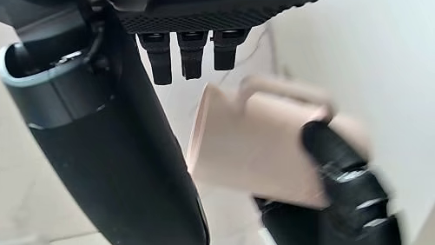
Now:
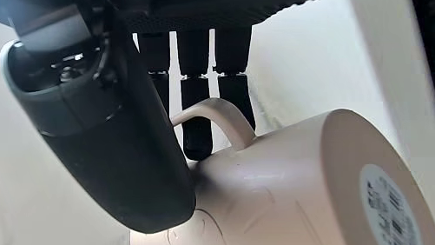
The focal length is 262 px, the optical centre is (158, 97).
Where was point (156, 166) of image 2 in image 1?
on the gripper
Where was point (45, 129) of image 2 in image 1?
on the gripper
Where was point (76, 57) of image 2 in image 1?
moved
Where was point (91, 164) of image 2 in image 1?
on the gripper
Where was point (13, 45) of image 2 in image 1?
on the gripper
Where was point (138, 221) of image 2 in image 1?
on the gripper
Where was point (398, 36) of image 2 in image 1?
out of view
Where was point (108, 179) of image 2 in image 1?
on the gripper
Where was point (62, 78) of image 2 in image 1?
moved
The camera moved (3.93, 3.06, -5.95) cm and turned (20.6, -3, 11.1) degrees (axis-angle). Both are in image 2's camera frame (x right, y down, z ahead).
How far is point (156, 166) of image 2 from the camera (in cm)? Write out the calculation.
Match in image 1: it moves with the camera, so can't triangulate
Estimated depth ≈ 7.2 cm
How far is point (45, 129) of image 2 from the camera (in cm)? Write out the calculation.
Match in image 1: it moves with the camera, so can't triangulate
Estimated depth ≈ 6.2 cm
